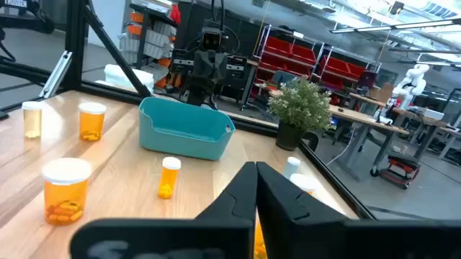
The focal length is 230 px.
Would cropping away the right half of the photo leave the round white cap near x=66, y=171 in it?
yes

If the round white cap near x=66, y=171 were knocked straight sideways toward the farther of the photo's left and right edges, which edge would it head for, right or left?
right

